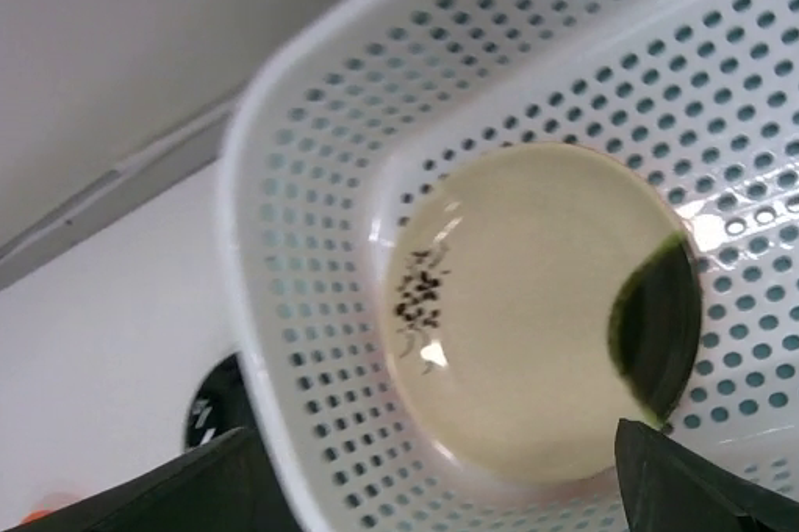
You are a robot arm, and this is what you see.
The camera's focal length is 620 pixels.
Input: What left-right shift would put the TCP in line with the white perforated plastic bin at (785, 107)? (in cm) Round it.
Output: Probably 14 centimetres to the right.
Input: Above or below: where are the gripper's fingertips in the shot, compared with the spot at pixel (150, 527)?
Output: In the shot, the gripper's fingertips are above the spot at pixel (150, 527).
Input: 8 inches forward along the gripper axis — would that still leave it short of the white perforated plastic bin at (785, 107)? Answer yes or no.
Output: No
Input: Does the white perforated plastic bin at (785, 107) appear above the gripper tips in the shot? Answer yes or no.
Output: Yes.
